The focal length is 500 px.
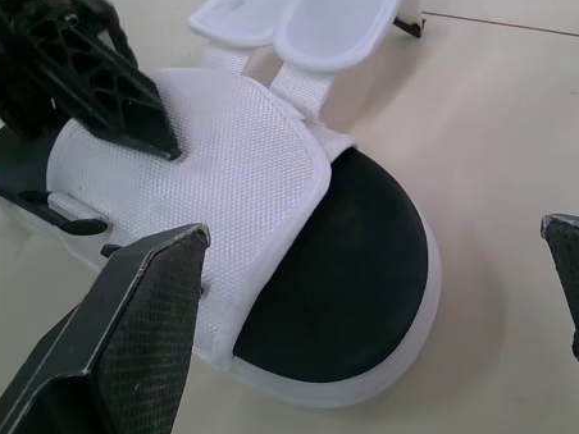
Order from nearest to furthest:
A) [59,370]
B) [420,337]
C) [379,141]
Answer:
[59,370] < [420,337] < [379,141]

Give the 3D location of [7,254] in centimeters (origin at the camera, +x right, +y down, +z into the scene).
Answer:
(-13.6, 1.8, 25.4)

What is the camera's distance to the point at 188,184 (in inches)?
6.67

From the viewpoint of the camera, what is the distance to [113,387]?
65mm

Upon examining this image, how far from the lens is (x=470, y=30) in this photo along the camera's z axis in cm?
25.8

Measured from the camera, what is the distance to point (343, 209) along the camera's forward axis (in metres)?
0.175

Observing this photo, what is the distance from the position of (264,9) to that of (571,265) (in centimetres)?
18.8

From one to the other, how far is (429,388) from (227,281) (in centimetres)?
6.8

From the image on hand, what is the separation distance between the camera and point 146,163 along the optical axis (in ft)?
0.587

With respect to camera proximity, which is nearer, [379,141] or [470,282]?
[470,282]

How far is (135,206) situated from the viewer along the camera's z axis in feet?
0.581

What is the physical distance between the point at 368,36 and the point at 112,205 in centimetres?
11.3

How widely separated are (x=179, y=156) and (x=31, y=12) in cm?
8.1

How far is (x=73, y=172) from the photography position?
0.639 ft

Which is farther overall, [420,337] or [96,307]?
[420,337]

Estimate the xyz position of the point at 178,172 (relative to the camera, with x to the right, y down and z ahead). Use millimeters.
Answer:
(-37, -15, 172)

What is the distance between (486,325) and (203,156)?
10.7 centimetres

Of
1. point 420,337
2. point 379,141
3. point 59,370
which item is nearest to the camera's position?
point 59,370

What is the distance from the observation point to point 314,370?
151 mm

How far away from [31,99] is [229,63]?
3.19 inches

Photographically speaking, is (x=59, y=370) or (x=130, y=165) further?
(x=130, y=165)

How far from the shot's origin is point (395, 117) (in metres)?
0.232

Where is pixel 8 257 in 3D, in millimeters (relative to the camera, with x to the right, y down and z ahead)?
(-135, 19, 252)
